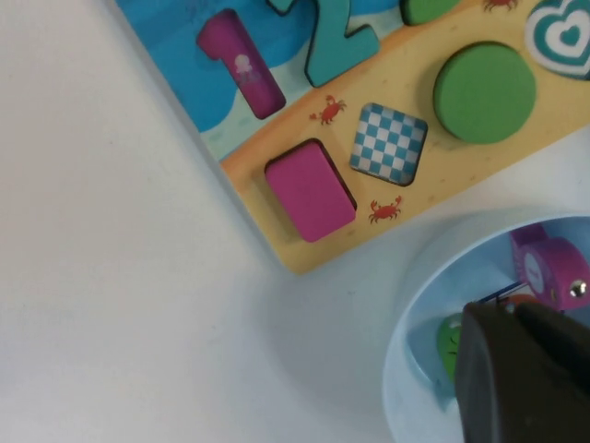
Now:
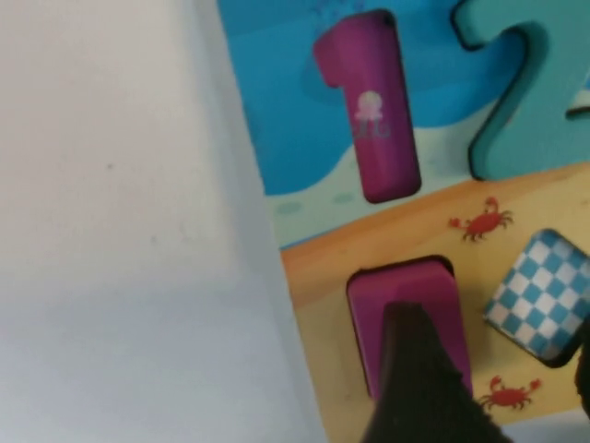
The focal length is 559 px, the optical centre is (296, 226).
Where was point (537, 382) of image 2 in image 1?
[400, 198]
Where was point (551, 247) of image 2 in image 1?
[380, 114]
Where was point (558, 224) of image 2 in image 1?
[374, 99]
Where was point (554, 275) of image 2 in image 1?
[389, 130]
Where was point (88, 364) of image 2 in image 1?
[140, 262]
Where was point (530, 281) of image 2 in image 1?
[376, 138]
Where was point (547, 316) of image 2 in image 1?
[394, 156]
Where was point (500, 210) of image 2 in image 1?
[336, 101]
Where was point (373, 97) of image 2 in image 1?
[243, 57]
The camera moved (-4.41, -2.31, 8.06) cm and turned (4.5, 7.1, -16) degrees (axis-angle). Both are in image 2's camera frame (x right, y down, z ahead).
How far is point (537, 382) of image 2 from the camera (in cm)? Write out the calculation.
In image 1: (400, 198)
Lens distortion: small
Corrected for the turn = (400, 198) rotated by (-4.5, -7.1, 16) degrees = (328, 261)
Shift in x = 328 - 537 = -209 px
Pixels from centre = 328 - 296 = 32 px
Depth = (focal length × move right - pixels from centre × move ahead) / shift = (559 × (-4.41) - 32 × 8.06) / (-209) = (-2465.19 - 257.92) / (-209) = -2723.11 / (-209) = 13.0 cm
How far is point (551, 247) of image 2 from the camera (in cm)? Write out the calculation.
In image 1: (380, 114)
Lens distortion: small
Corrected for the turn = (380, 114) rotated by (-4.5, -7.1, 16) degrees = (331, 177)
Shift in x = 331 - 551 = -220 px
Pixels from centre = 331 - 296 = 35 px
Depth = (focal length × move right - pixels from centre × move ahead) / shift = (559 × (-4.41) - 35 × 8.06) / (-220) = (-2465.19 - 282.1) / (-220) = -2747.29 / (-220) = 12.5 cm
